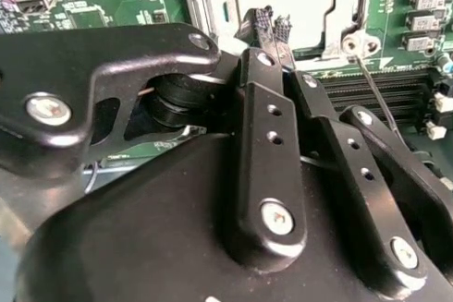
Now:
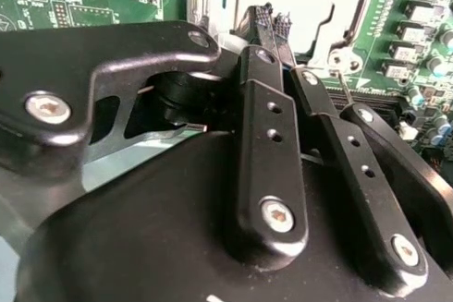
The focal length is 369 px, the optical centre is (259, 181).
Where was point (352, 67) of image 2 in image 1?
[370, 49]
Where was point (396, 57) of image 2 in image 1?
[414, 29]
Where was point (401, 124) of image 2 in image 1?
[436, 96]
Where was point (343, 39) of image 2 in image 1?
[353, 23]
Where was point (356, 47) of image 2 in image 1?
[369, 28]
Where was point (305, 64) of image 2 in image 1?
[319, 56]
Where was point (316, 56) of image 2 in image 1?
[328, 47]
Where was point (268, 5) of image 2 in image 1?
[268, 7]
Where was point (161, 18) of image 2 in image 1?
hidden
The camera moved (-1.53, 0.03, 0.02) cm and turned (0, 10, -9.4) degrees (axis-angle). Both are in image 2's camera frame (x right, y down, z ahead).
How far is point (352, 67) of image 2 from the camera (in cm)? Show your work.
In image 1: (370, 49)
Lens distortion: small
Corrected for the turn = (370, 49) rotated by (0, -10, 9.4) degrees = (322, 68)
Shift in x = 322 - 352 = -30 px
Pixels from centre = 322 - 259 = 63 px
Depth = (focal length * move right - pixels from centre * move ahead) / shift = (369 * (-1.53) - 63 * 0.02) / (-30) = (-564.57 - 1.26) / (-30) = -565.83 / (-30) = 18.9 cm
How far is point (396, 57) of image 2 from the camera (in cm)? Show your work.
In image 1: (414, 29)
Lens distortion: small
Corrected for the turn = (414, 29) rotated by (0, -10, 9.4) degrees = (364, 59)
Shift in x = 364 - 396 = -32 px
Pixels from centre = 364 - 259 = 105 px
Depth = (focal length * move right - pixels from centre * move ahead) / shift = (369 * (-1.53) - 105 * 0.02) / (-32) = (-564.57 - 2.1) / (-32) = -566.67 / (-32) = 17.7 cm
